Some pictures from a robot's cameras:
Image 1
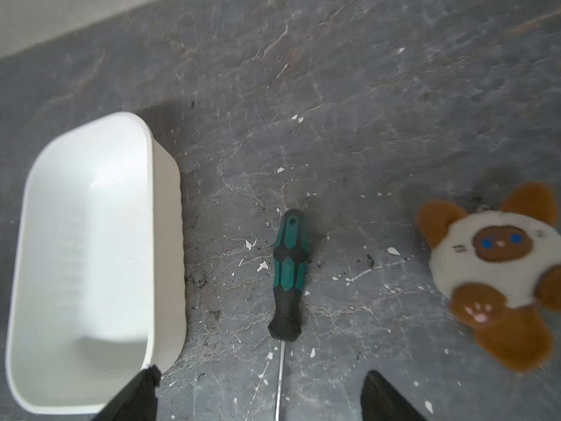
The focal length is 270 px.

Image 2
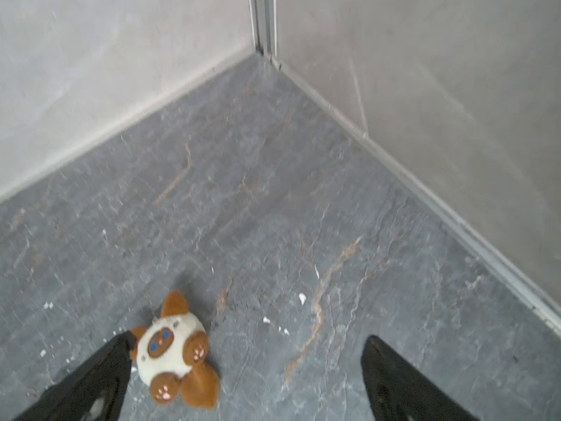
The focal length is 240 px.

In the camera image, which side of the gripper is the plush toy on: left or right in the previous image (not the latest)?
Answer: right
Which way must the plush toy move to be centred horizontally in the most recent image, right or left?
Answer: right
